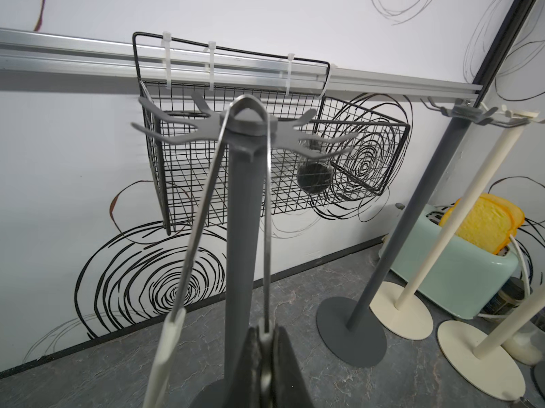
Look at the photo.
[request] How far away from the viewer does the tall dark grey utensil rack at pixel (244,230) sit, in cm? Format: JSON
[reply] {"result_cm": 13.2}
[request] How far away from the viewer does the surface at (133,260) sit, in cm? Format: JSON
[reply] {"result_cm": 38.9}
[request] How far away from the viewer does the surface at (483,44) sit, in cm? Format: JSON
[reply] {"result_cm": 55.3}
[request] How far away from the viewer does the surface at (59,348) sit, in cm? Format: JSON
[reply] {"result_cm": 38.1}
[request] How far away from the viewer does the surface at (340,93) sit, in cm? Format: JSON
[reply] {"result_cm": 42.9}
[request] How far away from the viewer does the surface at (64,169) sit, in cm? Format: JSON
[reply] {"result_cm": 28.2}
